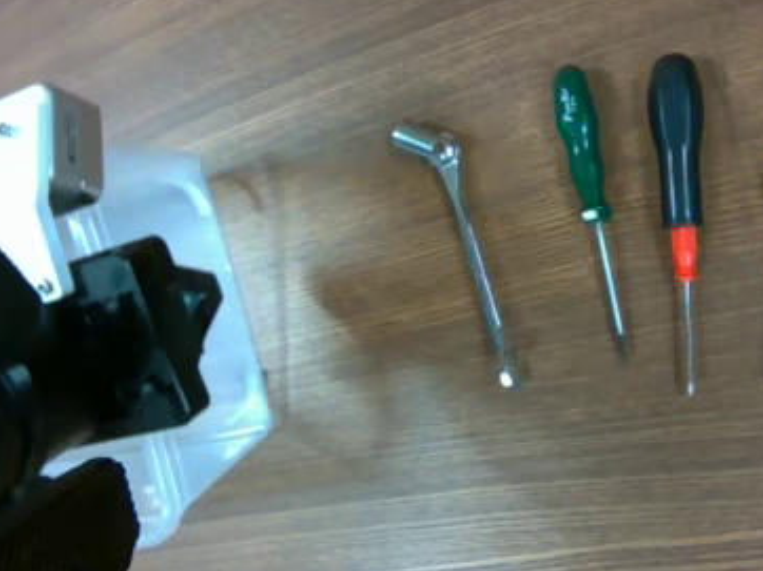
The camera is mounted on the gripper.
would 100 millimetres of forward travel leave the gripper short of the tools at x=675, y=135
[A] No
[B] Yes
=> B
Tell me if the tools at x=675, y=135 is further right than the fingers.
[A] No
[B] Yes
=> B
